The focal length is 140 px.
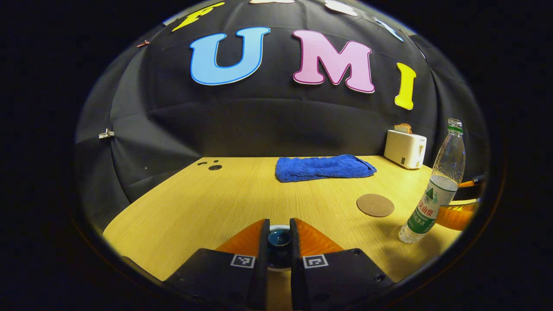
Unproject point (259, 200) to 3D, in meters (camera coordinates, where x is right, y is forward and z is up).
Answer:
(-0.040, 0.300, -0.105)

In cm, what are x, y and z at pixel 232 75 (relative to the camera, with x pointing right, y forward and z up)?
(-15.8, 39.4, 34.2)

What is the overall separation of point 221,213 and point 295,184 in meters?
0.211

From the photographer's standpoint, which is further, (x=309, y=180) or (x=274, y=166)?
(x=274, y=166)

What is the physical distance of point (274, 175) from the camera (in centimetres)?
43.3

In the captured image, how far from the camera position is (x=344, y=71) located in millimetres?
371

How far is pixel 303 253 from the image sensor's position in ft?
0.251

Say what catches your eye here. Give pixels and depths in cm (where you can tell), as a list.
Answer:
- bottle (434, 185)
- round brown coaster (375, 205): 23.2 cm
- folded blue towel (322, 167): 43.0 cm
- white toaster (405, 148)
- teacup lid (278, 238)

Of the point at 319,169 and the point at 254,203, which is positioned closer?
the point at 254,203

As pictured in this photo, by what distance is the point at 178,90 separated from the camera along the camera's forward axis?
40.1 centimetres

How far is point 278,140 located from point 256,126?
0.346ft

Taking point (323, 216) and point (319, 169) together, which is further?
point (319, 169)

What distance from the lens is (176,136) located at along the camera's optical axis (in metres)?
0.524

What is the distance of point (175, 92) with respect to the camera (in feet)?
1.325

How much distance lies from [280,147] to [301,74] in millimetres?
337

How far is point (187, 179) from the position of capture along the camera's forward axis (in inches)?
15.52

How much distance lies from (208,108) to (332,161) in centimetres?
52.4

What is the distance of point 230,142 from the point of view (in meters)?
0.557
